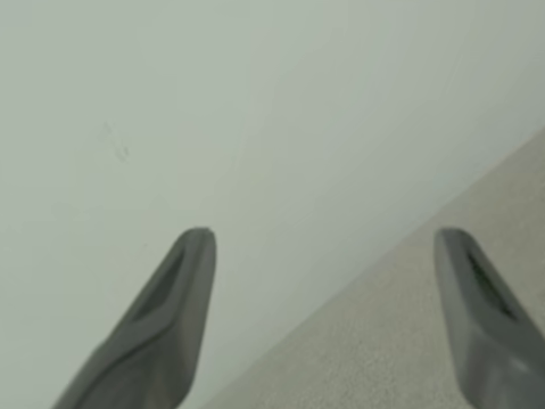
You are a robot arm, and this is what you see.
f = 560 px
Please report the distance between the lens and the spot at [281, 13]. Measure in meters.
Around 0.572 m
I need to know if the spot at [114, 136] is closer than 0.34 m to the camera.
No
